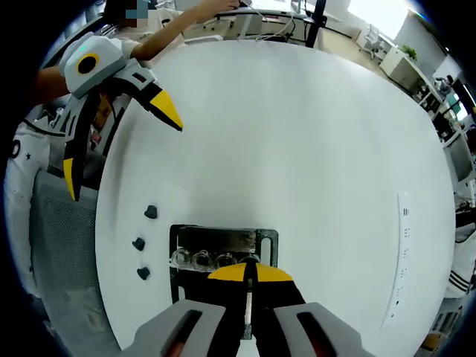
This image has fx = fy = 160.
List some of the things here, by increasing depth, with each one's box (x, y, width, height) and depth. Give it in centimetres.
- small black cap: [137, 267, 13, 13], 16.5 cm
- small black cap: [132, 237, 13, 14], 17.6 cm
- small black cap: [144, 205, 14, 14], 18.5 cm

